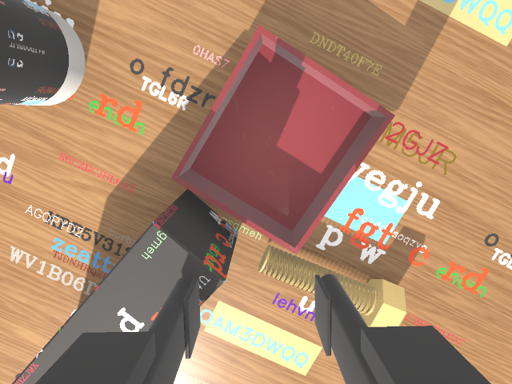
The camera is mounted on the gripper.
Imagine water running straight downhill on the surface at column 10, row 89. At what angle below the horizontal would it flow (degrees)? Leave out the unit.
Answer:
90
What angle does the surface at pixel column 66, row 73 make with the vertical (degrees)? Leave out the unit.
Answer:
1
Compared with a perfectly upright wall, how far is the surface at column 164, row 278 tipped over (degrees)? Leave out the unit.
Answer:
90
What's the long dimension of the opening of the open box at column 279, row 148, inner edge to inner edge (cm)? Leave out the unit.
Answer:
7.2
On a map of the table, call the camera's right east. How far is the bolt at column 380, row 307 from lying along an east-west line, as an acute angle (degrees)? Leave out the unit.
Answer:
23
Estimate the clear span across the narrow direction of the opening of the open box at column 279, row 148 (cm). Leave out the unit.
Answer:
6.5
